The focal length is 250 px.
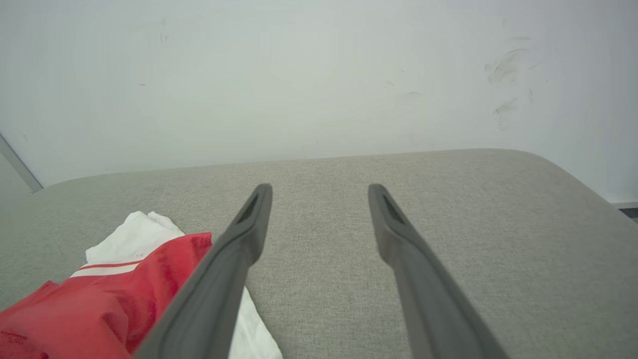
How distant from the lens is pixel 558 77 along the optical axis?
0.501 m

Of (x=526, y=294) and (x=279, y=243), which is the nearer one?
(x=526, y=294)

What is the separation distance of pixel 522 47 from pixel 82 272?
813 millimetres

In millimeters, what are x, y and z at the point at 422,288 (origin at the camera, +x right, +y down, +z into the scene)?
(29, 31, 67)

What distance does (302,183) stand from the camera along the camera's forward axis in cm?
39.3

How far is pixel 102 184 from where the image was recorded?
0.498 meters

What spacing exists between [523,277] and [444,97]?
433 mm

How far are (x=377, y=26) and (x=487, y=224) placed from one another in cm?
42.6

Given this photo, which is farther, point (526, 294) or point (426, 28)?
point (426, 28)

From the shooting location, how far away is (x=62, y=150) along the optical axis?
2.367ft

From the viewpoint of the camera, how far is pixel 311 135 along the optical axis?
0.621m

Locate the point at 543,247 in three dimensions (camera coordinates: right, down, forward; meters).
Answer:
(0.237, 0.073, 0.246)

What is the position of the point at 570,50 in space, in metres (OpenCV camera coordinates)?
(0.525, -0.264, 0.473)

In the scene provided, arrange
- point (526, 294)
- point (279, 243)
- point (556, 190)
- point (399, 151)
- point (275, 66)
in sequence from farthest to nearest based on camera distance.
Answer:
point (399, 151), point (275, 66), point (556, 190), point (279, 243), point (526, 294)

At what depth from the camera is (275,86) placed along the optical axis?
567mm

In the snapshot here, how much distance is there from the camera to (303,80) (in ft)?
1.820

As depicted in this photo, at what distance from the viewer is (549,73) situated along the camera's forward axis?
498 millimetres

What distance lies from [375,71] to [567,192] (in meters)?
0.395

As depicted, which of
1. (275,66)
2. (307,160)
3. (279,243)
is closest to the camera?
(279,243)

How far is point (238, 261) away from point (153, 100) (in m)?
0.702

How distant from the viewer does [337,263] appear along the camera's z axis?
10.01 inches

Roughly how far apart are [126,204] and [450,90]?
67.3 cm

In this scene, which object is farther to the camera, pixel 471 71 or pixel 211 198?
pixel 471 71
